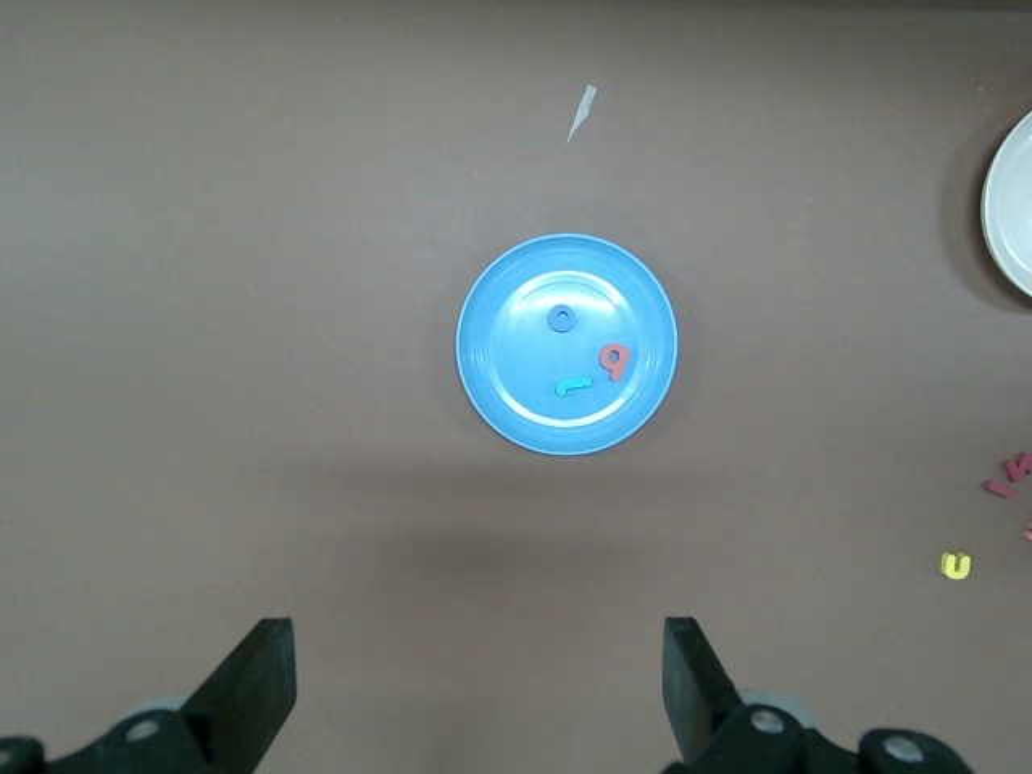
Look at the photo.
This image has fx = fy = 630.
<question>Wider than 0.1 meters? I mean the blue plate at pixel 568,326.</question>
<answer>yes</answer>
